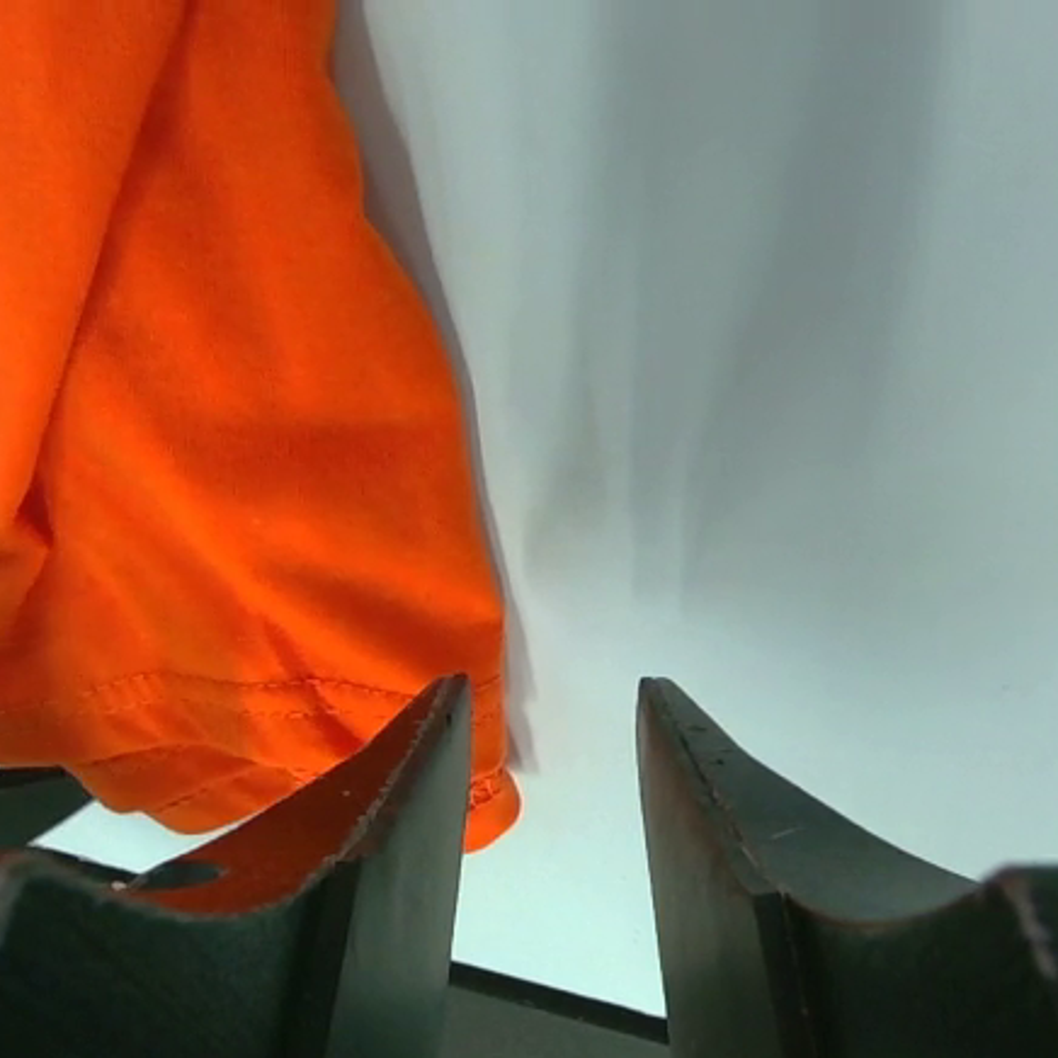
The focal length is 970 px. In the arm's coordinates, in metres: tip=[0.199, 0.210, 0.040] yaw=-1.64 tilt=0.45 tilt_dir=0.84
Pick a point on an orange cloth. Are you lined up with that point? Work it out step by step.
Orange cloth: pixel (120, 345)
Spot straight below the gripper: (605, 575)
Gap right in the image: about -0.072 m
Gap up in the image: about 0.043 m
Image right, in the arm's axes = (cos(yaw), sin(yaw)) = (cos(-1.64), sin(-1.64)) = (-0.069, -0.998)
Image up, in the arm's axes = (-sin(yaw), cos(yaw)) = (0.998, -0.069)
Move = gap right * image right + gap up * image up = -0.072 * (-0.069, -0.998) + 0.043 * (0.998, -0.069) = (0.048, 0.069) m
Target = tip + move = (0.199, 0.210) + (0.048, 0.069) = (0.247, 0.279) m
Length of the move = sqrt(0.048^2 + 0.069^2) = 0.084 m
Lined up (within 0.02 m)? 0.084 >= 0.02, so no
